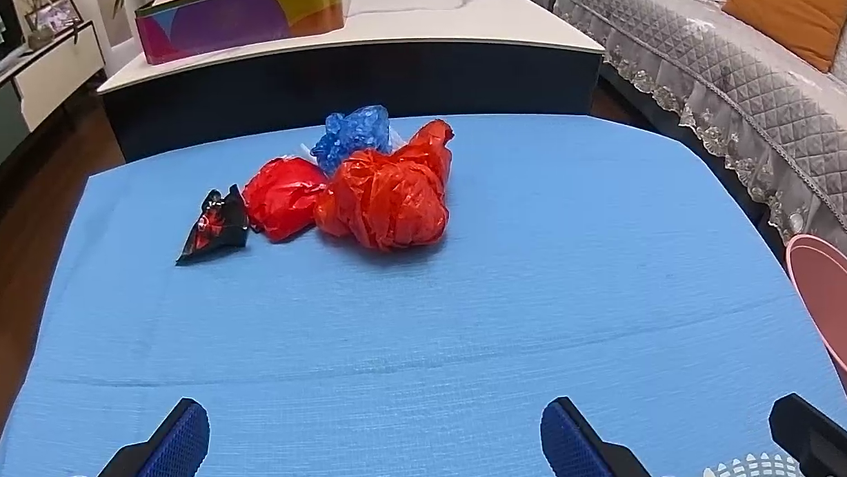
quick check: the blue-covered table located at [376, 357] or the black wrapper located at [216, 226] closer to cam?
Answer: The blue-covered table
How far is the smaller red bag located at [281, 195] from where the picture was taken in mm?
Answer: 326mm
How far back from the lens is the colourful box located at [245, 12] in mm?
Answer: 374mm
Compare the depth of the big crumpled red plastic bag located at [387, 202] and the white-topped counter located at [445, 19]. Which is farther?
Answer: The white-topped counter
